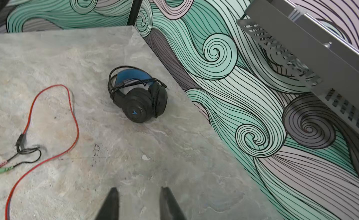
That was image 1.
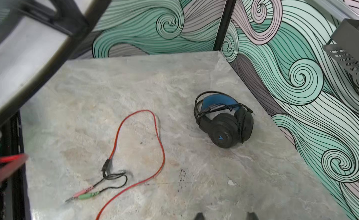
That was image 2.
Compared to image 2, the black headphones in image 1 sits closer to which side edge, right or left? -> Left
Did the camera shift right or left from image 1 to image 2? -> Left
